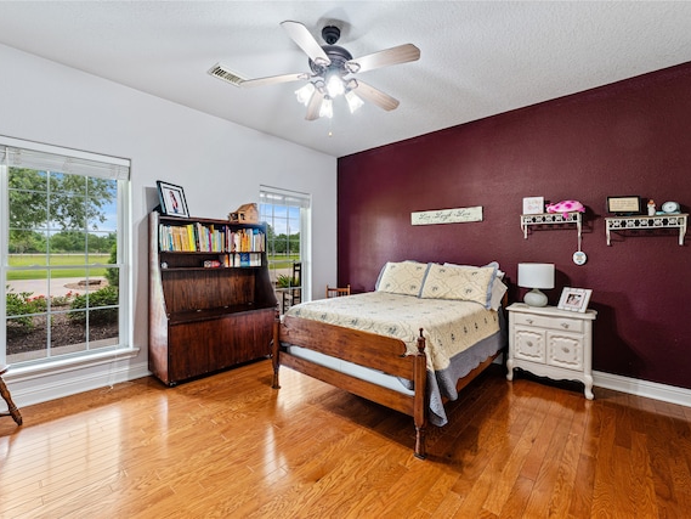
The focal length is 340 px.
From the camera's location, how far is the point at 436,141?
421cm

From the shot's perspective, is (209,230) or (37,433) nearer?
(37,433)

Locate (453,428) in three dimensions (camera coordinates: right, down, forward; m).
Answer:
(0.75, 1.18, 2.37)

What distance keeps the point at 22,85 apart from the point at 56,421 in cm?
253

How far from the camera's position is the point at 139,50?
2.49 metres

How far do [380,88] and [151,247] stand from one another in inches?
103

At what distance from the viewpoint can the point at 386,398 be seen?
2.23 metres

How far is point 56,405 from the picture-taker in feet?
8.48

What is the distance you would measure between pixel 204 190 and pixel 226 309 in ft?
4.33

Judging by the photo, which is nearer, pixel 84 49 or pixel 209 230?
pixel 84 49

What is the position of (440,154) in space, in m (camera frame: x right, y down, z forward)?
(1.16, -1.29, 4.19)

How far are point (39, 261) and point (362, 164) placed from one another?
12.7ft

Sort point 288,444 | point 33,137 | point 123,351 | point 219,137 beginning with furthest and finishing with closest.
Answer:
1. point 219,137
2. point 123,351
3. point 33,137
4. point 288,444

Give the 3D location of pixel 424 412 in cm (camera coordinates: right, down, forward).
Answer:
(47, 92, 205)

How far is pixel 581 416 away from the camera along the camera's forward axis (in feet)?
8.37

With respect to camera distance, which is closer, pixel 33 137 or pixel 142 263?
pixel 33 137

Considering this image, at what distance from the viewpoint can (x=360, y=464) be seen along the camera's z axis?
6.40ft

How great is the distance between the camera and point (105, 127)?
2936mm

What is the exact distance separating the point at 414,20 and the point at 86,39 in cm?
231

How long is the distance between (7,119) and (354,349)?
3106 mm

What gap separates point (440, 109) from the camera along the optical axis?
3580mm

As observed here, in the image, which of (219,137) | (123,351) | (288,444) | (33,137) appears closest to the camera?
(288,444)

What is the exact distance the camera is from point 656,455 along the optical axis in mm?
2065
